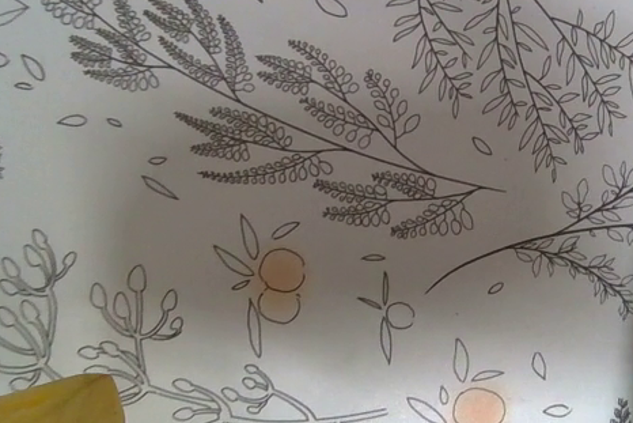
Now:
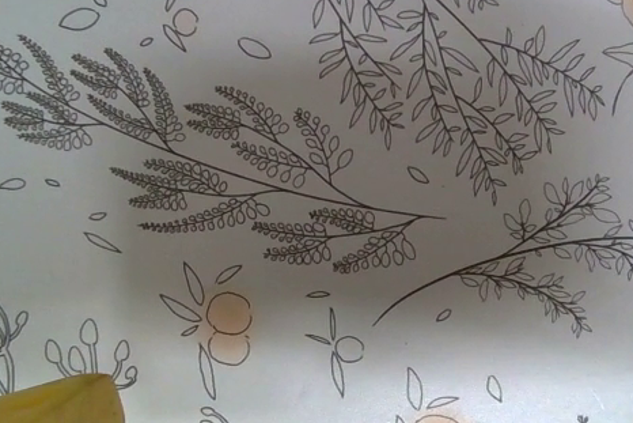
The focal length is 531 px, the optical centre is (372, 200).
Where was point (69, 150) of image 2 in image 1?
[135, 91]
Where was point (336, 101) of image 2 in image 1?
[407, 65]
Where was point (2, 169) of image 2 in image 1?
[63, 104]
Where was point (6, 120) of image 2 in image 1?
[72, 55]
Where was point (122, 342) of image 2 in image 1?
[171, 291]
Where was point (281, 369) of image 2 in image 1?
[330, 330]
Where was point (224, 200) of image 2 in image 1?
[288, 155]
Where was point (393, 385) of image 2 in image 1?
[440, 355]
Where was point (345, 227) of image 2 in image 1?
[406, 192]
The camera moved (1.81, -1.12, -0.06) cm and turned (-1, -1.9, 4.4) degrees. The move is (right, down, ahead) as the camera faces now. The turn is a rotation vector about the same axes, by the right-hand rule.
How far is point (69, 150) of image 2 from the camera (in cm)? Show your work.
Same point in image 1: (135, 91)
Lens distortion: small
Corrected for the turn = (135, 91) rotated by (1, 1.9, -4.4) degrees = (147, 101)
Disparity in x = 147 − 69 = 78 px
Pixels from centre = 147 − 372 = -225 px
Depth = (focal length × move right − pixels from centre × move ahead) ÷ disparity = (531 × 1.81 − (-225) × (-0.06)) ÷ 78 = (961.11 − 13.5) ÷ 78 = 947.61 ÷ 78 = 12.1 cm
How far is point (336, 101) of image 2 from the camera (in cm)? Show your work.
Same point in image 1: (407, 65)
Lens distortion: small
Corrected for the turn = (407, 65) rotated by (1, 1.9, -4.4) degrees = (414, 52)
Disparity in x = 414 − 336 = 78 px
Pixels from centre = 414 − 372 = 42 px
Depth = (focal length × move right − pixels from centre × move ahead) ÷ disparity = (531 × 1.81 − 42 × (-0.06)) ÷ 78 = (961.11 − (-2.52)) ÷ 78 = 963.63 ÷ 78 = 12.4 cm
